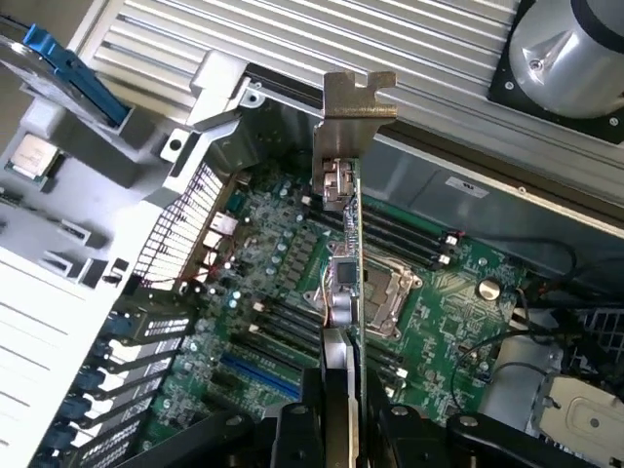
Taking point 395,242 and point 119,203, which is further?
point 119,203

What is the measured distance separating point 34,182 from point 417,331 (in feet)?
1.427

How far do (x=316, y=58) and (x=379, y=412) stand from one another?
43.6cm

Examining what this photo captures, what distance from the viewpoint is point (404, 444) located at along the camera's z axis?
0.087 m

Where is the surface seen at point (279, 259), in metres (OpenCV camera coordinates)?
(-0.032, 0.021, 0.384)

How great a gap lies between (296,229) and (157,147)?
0.173 meters

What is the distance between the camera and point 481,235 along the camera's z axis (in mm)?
367

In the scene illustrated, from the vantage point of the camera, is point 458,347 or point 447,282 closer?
point 458,347

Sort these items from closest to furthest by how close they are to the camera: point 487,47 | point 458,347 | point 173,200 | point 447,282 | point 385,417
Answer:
point 385,417 < point 173,200 < point 458,347 < point 447,282 < point 487,47

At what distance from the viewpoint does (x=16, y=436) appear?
227 mm

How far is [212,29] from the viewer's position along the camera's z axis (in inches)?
18.35

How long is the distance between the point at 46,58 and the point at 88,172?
154 mm

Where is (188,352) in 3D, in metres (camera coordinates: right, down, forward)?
(-0.122, 0.114, 0.381)

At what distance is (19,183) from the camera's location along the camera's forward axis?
16.51 inches

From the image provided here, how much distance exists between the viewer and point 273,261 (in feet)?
1.261

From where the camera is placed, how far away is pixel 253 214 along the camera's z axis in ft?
1.321

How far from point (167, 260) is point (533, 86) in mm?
421

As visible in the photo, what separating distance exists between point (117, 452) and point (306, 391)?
308mm

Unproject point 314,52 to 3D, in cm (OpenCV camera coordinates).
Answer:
(0.4, -22.3, 45.7)

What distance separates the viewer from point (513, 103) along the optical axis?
43.2 centimetres

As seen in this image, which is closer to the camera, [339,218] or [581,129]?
[339,218]

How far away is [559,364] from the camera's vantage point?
36.6 centimetres

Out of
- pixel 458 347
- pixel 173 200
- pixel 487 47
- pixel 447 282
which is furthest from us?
pixel 487 47
